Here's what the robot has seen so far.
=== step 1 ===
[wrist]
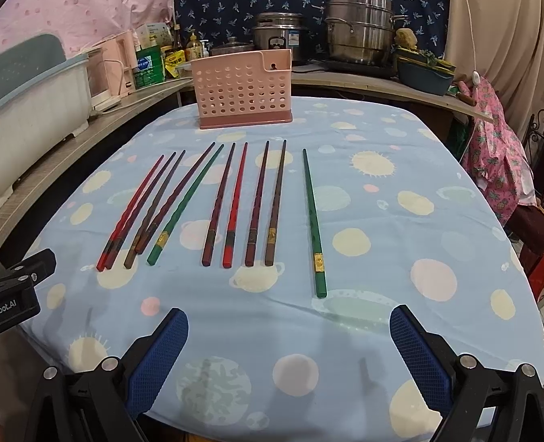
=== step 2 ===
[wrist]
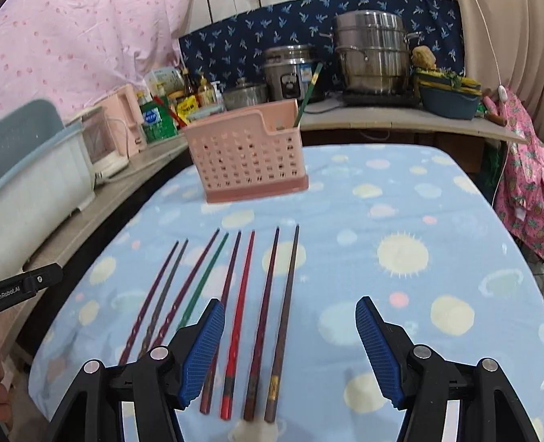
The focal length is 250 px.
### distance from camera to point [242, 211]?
15.5 inches

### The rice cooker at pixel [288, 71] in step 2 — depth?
32.7 inches

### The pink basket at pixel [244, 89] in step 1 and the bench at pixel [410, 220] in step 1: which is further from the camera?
the pink basket

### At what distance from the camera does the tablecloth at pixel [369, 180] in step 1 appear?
11.5 inches

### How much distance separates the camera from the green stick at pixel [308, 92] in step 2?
14.2 inches

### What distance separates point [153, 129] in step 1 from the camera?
20.2 inches

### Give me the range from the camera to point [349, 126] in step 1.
16.8 inches

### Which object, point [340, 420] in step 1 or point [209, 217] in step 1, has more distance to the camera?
point [209, 217] in step 1

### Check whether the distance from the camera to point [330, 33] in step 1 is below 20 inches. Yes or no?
no

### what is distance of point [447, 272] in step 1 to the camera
7.1 inches

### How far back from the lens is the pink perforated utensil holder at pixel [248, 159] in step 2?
15.2 inches

